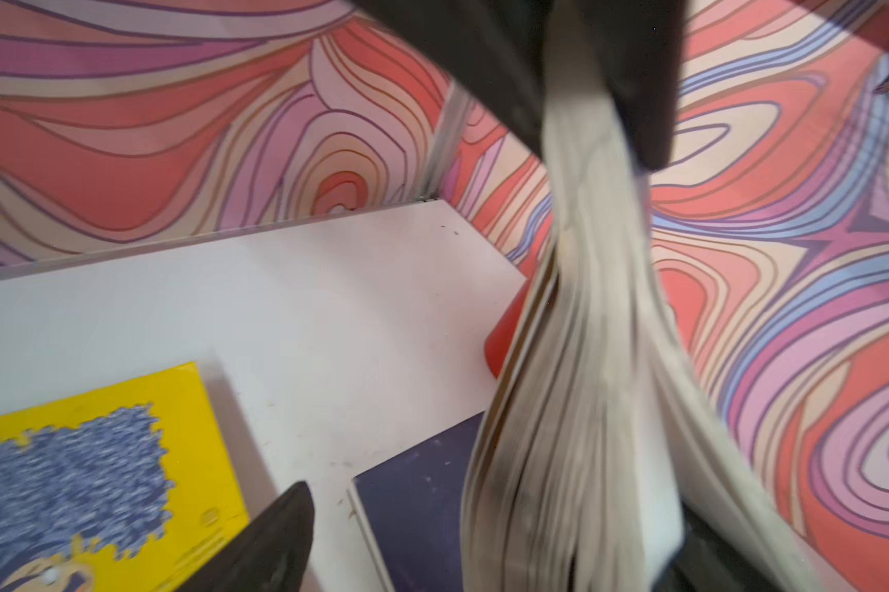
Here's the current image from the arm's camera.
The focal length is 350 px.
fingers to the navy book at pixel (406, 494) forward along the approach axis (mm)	124
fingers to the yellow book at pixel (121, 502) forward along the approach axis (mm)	61
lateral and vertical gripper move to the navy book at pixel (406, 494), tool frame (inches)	2 to the left / 7 down
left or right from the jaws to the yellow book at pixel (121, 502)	left
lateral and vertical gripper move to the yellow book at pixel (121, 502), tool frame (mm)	200 to the left / 92 down
